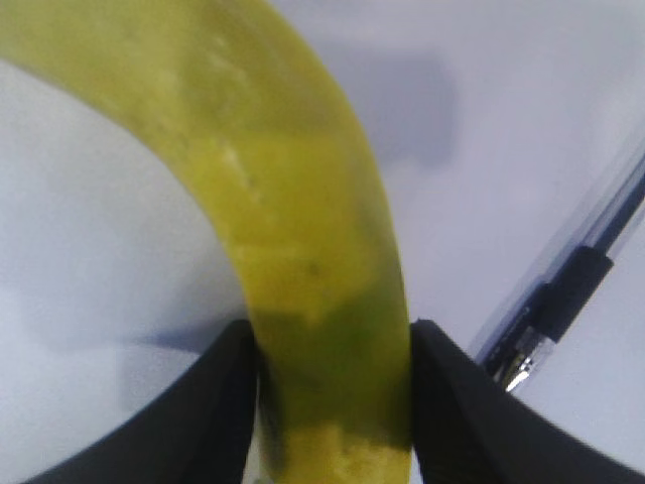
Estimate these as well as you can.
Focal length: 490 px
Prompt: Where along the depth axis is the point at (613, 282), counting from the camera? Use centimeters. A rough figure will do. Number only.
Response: 16

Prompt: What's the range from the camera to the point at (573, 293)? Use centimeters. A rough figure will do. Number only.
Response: 15

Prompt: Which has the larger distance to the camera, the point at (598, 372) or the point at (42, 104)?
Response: point at (598, 372)

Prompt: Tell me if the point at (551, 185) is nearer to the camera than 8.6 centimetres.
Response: nope

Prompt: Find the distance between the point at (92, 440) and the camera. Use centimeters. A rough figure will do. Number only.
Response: 12

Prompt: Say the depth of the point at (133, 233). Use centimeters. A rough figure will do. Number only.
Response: 12

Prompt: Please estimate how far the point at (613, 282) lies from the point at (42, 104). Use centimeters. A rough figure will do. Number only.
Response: 17

